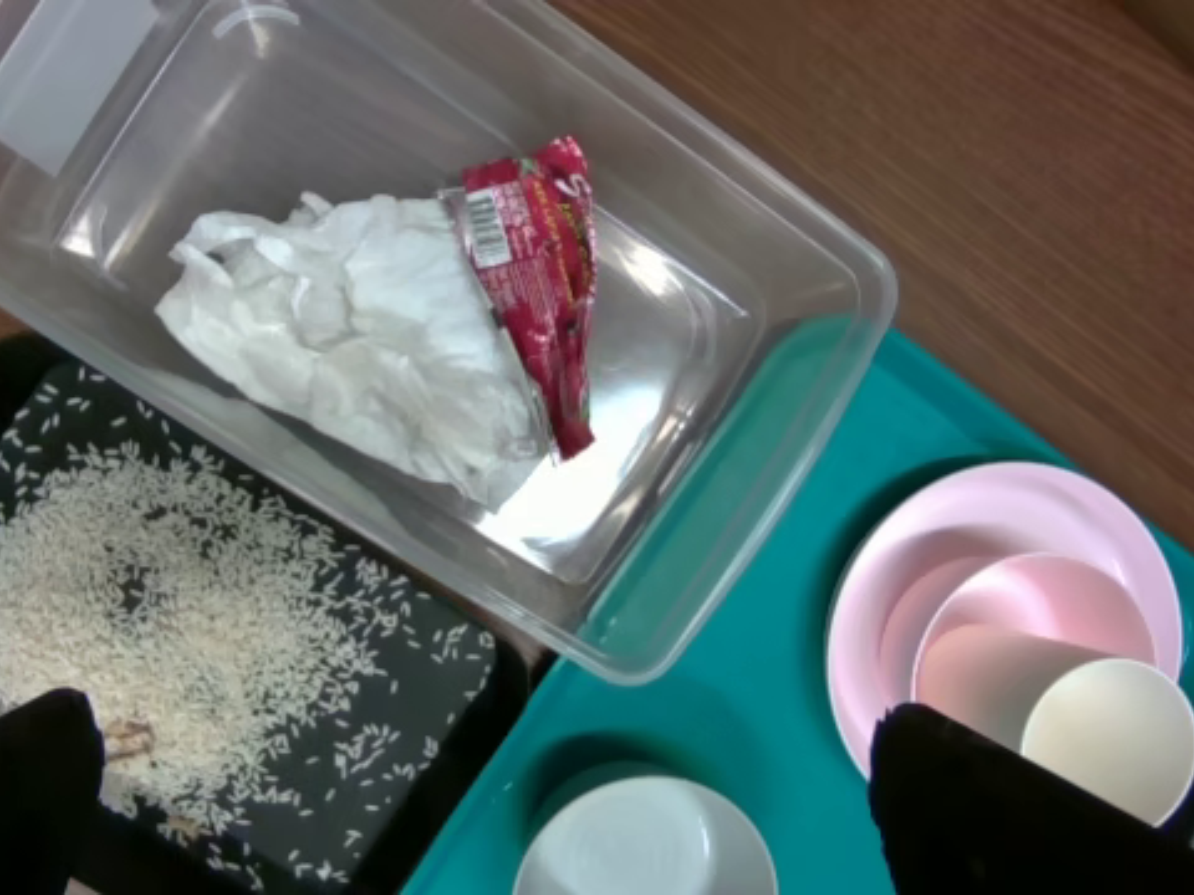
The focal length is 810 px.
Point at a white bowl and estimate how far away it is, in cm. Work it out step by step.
Pixel: (650, 836)
Edge pixels: (538, 835), (759, 835)
Size in pixels = 759 − 538 = 221 px
Real size ≈ 10.4 cm
Depth = focal length × real size / size in pixels = 810 × 10.4 / 221 = 38.1 cm
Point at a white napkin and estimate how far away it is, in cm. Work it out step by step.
Pixel: (334, 319)
Edge pixels: (192, 227), (525, 385)
Size in pixels = √((525 − 192)² + (385 − 227)²) = 369 px
Real size ≈ 15.2 cm
Depth = focal length × real size / size in pixels = 810 × 15.2 / 369 = 33.4 cm
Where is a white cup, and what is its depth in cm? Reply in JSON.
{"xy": [1070, 704], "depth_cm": 31.7}
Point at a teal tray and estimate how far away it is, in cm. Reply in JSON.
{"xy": [727, 722], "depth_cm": 40.2}
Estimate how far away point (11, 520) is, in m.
0.364
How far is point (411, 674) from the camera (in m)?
0.385
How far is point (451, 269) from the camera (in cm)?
35.2
